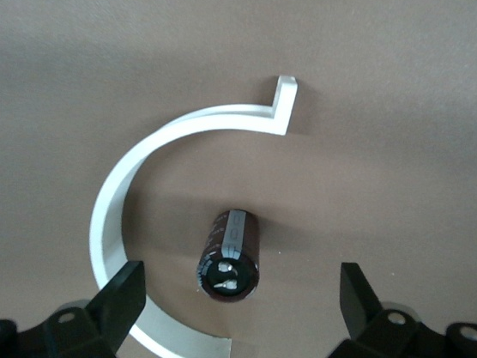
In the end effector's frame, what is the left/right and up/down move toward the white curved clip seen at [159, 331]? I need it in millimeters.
left: 53 mm, down: 47 mm
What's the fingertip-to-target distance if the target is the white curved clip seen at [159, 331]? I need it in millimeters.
about 77 mm
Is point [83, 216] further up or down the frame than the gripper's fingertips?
up
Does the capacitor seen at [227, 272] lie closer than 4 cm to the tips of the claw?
yes
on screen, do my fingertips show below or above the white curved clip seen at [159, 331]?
above
